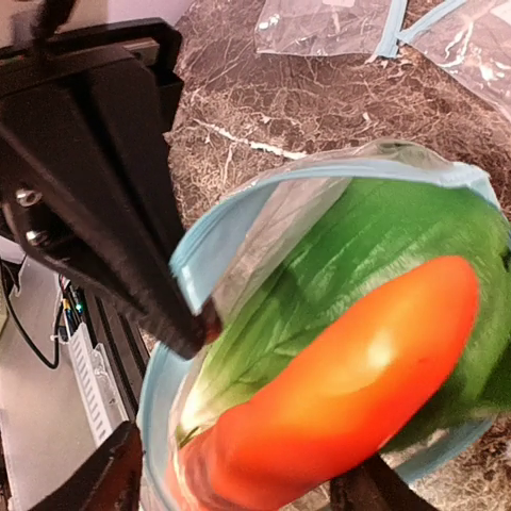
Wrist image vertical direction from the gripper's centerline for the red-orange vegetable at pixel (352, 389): up
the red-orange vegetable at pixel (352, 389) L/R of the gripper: right
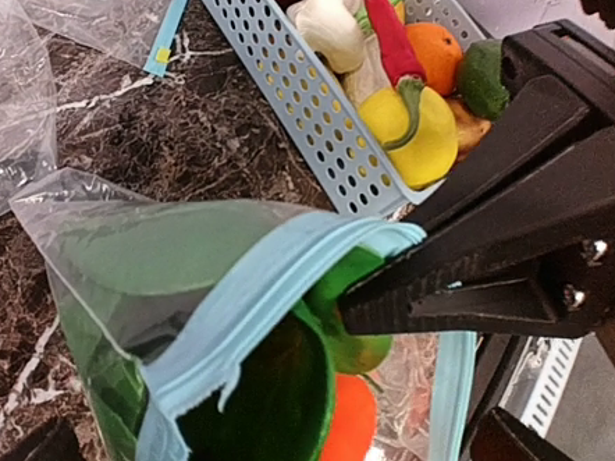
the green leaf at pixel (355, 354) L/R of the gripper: right
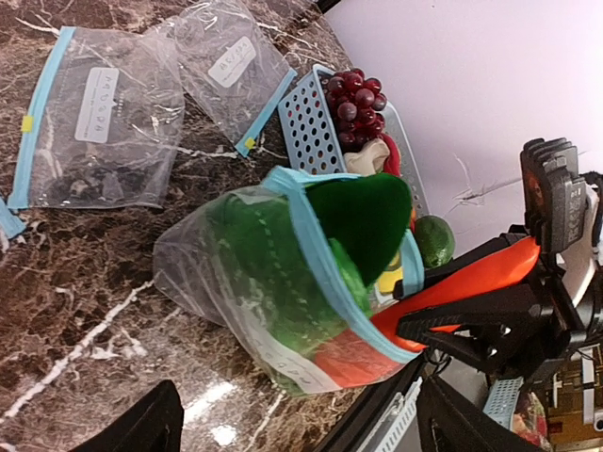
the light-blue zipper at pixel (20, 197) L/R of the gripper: left
